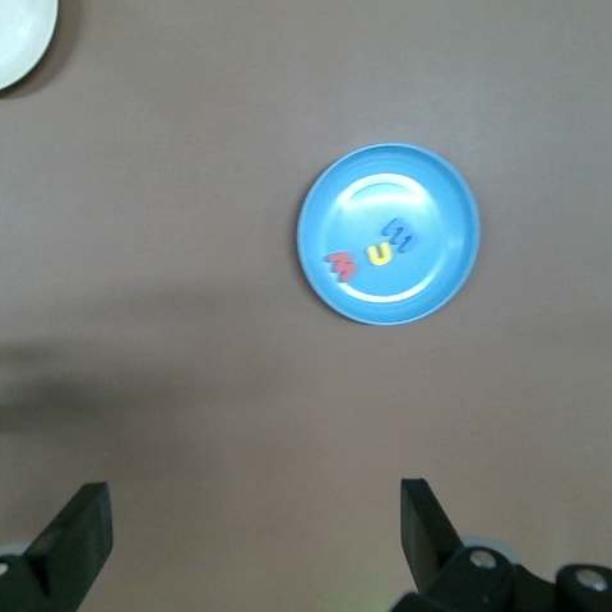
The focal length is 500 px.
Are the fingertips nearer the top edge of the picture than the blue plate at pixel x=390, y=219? No
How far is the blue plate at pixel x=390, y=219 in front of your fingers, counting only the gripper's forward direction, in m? 0.405 metres
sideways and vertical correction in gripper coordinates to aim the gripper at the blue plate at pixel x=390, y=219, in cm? Right: 12.8 centimetres; up: 11.3 centimetres
